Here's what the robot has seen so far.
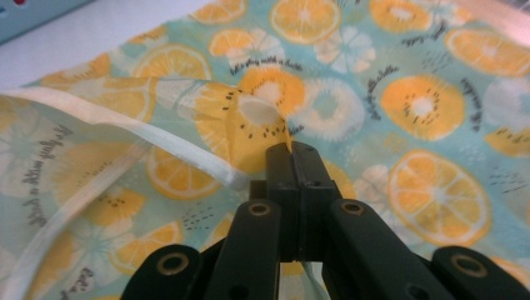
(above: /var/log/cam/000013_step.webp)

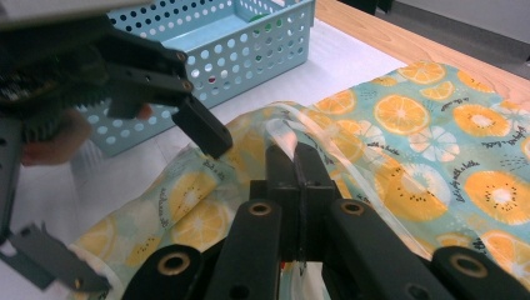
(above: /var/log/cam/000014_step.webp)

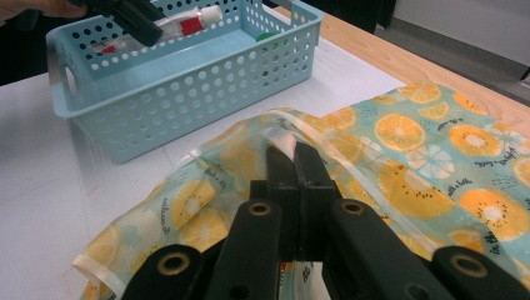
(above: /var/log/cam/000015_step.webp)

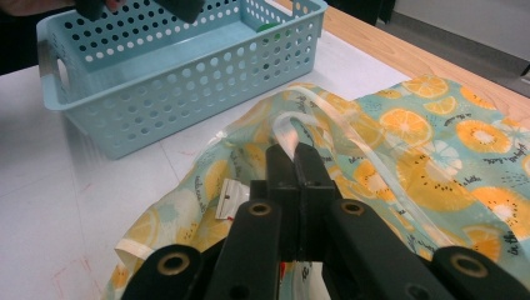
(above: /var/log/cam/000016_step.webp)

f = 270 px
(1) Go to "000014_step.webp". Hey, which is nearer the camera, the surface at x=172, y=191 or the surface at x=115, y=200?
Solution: surface at x=172, y=191
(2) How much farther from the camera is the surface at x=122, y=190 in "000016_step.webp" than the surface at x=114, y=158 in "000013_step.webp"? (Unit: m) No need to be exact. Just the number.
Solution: 0.12
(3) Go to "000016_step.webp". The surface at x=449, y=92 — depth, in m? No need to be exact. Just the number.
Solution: 0.30
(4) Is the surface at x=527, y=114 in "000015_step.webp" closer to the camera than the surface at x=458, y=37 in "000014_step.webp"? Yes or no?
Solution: yes
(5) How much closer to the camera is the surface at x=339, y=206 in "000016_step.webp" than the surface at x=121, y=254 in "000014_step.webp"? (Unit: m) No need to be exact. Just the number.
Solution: 0.11
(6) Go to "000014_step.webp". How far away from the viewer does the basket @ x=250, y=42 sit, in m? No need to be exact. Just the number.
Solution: 0.28
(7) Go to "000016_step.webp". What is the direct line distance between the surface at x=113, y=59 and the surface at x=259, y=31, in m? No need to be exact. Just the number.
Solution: 0.22
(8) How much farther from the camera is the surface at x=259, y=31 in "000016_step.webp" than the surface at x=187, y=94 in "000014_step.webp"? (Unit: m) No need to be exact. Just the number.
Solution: 0.22
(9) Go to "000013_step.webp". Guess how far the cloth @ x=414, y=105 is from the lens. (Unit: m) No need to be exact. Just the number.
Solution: 0.16
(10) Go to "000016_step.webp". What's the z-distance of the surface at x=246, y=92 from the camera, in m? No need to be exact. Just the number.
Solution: 0.32
